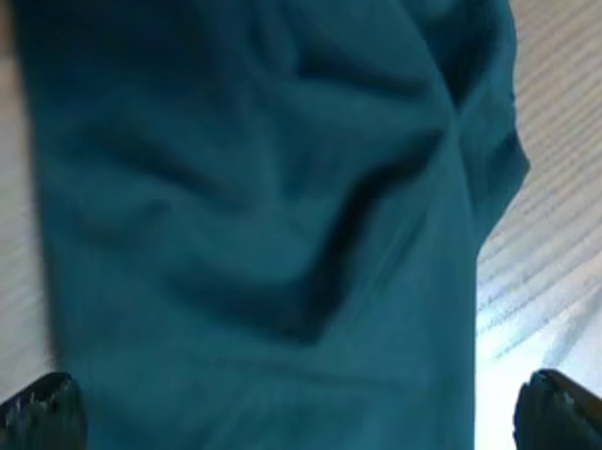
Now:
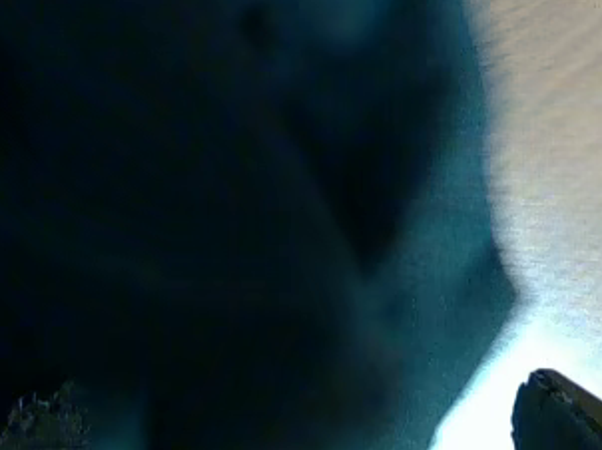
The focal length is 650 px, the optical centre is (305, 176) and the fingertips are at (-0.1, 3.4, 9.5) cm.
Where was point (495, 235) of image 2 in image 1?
[515, 127]
